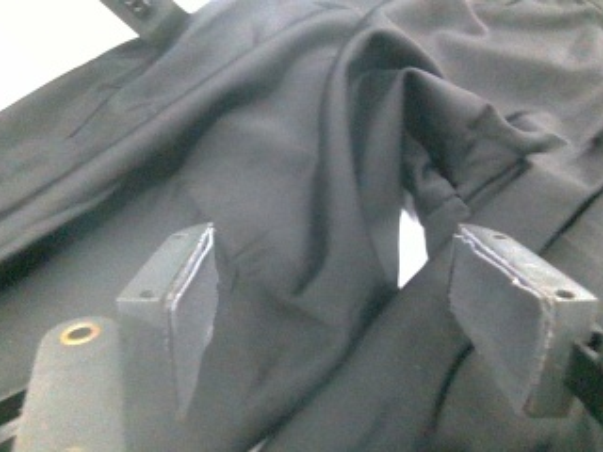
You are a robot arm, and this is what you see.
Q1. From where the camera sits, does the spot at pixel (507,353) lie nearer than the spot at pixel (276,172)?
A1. yes

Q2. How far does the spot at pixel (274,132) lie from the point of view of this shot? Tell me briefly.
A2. Relative to the camera, the spot at pixel (274,132) sits at a depth of 17.8cm.

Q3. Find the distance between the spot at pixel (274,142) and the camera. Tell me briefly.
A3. The camera sees the spot at pixel (274,142) at a depth of 17.5cm.

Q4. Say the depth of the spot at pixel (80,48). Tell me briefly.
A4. In camera coordinates, the spot at pixel (80,48) has a depth of 19.5cm.

